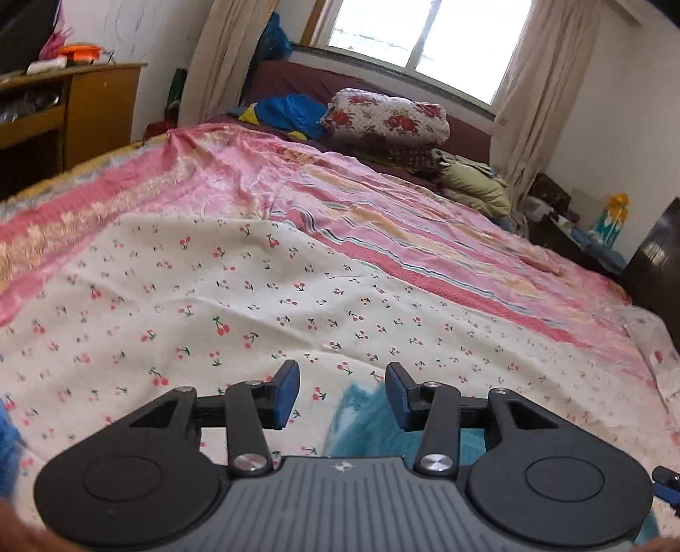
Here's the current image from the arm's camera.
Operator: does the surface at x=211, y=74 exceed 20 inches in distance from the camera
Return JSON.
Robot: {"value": true}
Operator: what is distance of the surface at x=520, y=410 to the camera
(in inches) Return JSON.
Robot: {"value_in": 3}
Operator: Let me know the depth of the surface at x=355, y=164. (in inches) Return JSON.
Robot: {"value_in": 40}
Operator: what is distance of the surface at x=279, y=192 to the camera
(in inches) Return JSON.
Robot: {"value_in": 23}
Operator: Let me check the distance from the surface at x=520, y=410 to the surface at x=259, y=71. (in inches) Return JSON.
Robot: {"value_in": 89}
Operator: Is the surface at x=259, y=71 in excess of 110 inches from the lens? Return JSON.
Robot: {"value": false}
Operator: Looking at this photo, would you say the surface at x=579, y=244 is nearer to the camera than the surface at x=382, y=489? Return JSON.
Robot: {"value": false}
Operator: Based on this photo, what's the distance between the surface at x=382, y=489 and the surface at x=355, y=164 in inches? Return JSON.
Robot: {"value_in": 42}
